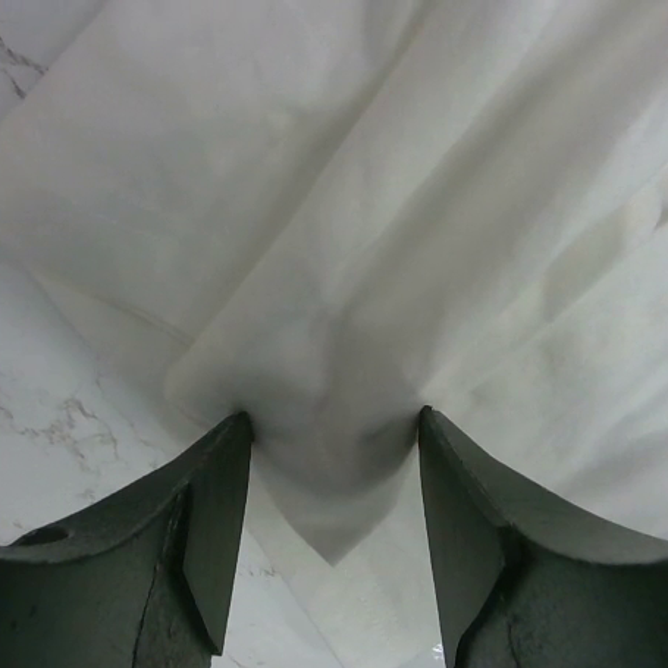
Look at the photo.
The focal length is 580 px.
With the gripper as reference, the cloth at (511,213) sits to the right.
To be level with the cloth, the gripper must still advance 2.8cm.
